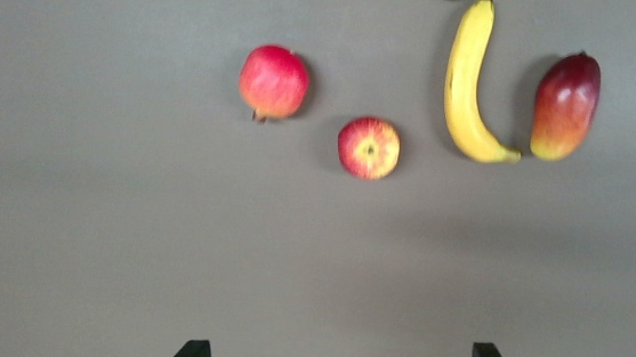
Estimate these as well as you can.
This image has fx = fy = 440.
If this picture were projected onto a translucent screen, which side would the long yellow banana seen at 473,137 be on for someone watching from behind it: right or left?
Left
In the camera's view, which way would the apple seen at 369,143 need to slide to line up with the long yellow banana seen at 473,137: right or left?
Right
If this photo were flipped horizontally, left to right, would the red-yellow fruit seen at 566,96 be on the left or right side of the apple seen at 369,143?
Left
